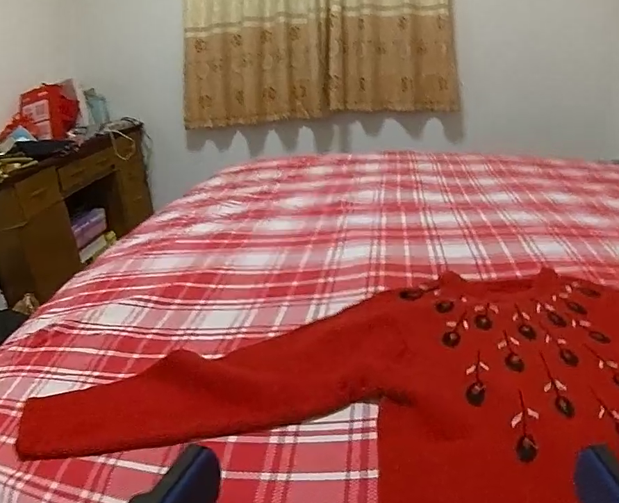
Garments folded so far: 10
- What's the z-distance of the cluttered wooden desk at pixel (46, 199) from the camera in centimetres?
- About 165cm.
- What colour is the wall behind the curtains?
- The wall is a pale greyish white.
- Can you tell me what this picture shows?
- A red sweater with a dark leaf-like pattern is spread out on a bed with a checked cover, with a cluttered wooden desk and a curtained window behind it.
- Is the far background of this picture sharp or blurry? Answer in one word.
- Blurry
- Depth of the small red knitted sweater at pixel (511, 429) from the viewer in centimetres?
- About 30cm.
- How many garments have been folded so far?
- 10 garments have been folded so far.
- does the spot at pixel (321, 265) sit closer to the lens than the spot at pixel (398, 429) does
(Y/N)
- N.
